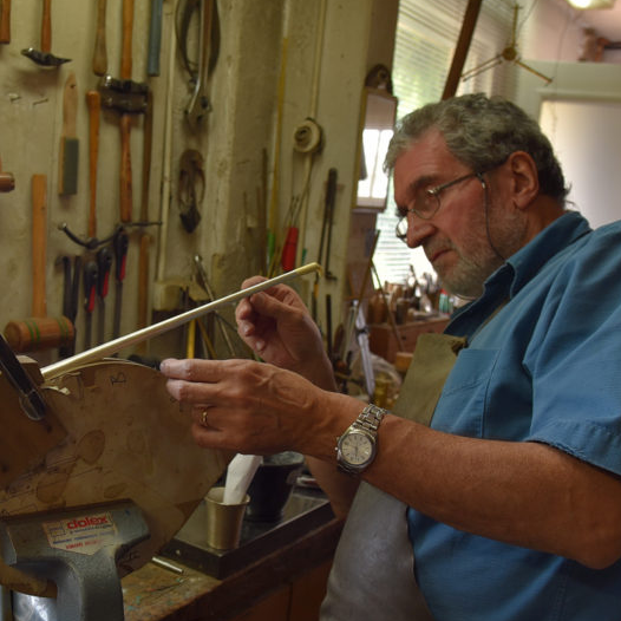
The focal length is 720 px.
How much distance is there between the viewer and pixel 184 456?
1.18m

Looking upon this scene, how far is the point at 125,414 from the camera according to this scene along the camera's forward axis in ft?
3.59

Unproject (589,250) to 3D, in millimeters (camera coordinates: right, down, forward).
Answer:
(415, -89, 1068)

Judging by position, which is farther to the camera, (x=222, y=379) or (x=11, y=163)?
(x=11, y=163)

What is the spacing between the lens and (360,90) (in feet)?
9.07

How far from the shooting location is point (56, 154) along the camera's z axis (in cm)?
207

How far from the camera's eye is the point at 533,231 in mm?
1395

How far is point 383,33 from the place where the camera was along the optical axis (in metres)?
2.87

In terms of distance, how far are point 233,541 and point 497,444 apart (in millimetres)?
895

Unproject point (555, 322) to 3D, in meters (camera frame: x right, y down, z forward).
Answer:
(0.34, 0.02, 1.01)

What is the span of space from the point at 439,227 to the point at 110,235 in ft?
3.98

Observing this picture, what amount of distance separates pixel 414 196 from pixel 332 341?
1.52m

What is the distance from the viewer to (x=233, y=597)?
166cm

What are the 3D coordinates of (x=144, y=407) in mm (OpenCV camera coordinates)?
(-258, 151, 1114)

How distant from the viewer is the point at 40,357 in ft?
6.92

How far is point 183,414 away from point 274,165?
185cm

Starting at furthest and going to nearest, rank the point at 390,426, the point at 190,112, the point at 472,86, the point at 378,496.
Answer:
the point at 472,86
the point at 190,112
the point at 378,496
the point at 390,426

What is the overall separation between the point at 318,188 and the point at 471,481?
2090 mm

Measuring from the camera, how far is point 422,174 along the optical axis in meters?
1.45

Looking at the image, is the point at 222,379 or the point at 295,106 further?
the point at 295,106

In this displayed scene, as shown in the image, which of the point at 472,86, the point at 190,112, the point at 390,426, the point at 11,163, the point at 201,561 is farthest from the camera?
the point at 472,86

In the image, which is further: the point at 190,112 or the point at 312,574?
the point at 190,112

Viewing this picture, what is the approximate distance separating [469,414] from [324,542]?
39.4 inches
